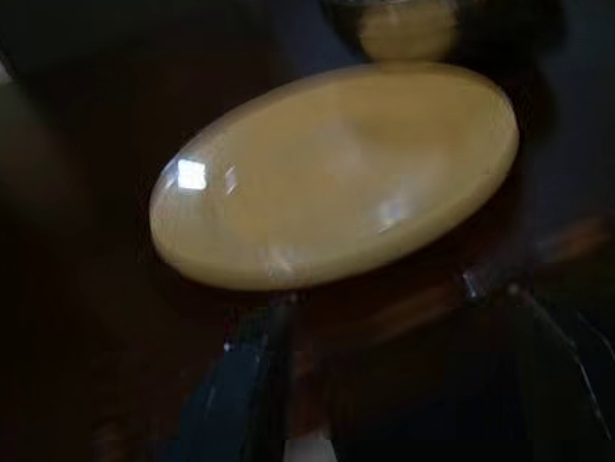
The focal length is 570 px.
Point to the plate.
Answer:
(336, 172)

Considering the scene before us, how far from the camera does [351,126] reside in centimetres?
34.7

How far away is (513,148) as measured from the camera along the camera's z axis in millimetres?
261

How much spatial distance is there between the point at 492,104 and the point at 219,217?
15.7 centimetres

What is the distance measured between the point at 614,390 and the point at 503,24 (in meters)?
0.336

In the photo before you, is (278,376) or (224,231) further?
(224,231)

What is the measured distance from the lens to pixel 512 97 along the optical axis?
1.064ft

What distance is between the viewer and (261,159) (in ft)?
1.127

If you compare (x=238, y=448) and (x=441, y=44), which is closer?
(x=238, y=448)

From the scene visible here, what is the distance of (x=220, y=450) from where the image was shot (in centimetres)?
6.8

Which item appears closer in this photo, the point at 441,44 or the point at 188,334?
the point at 188,334

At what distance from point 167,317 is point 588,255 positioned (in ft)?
0.609

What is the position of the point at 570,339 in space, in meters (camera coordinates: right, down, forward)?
(0.038, 0.016, 0.078)

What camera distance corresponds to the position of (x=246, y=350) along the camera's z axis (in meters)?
0.085

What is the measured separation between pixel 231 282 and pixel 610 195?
0.173 meters

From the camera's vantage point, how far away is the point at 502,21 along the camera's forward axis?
35.3 cm

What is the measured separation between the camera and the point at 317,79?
38.8cm

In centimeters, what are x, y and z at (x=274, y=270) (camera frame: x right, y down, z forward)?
(-1.4, 1.7, 24.2)
